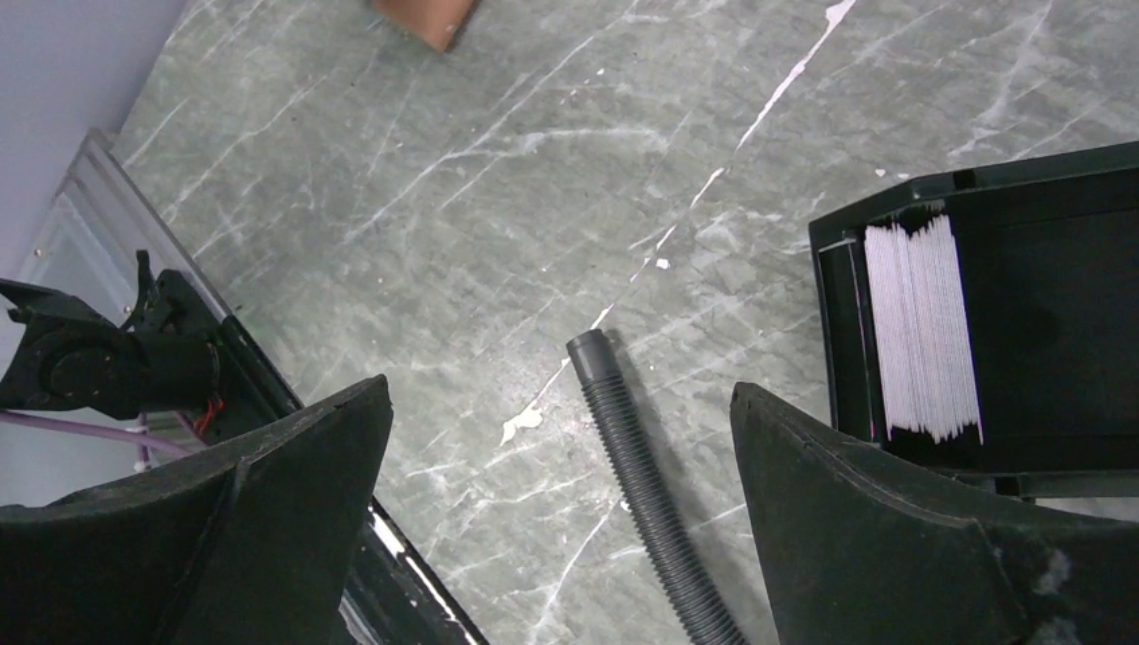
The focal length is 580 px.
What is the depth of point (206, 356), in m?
0.458
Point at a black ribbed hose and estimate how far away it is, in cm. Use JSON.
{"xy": [645, 470], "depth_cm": 31.5}
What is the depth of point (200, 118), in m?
0.513
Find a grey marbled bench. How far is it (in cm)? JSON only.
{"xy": [403, 175], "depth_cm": 41.8}
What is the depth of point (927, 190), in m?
0.219
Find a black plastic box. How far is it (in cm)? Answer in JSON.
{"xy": [1048, 323], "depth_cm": 26.2}
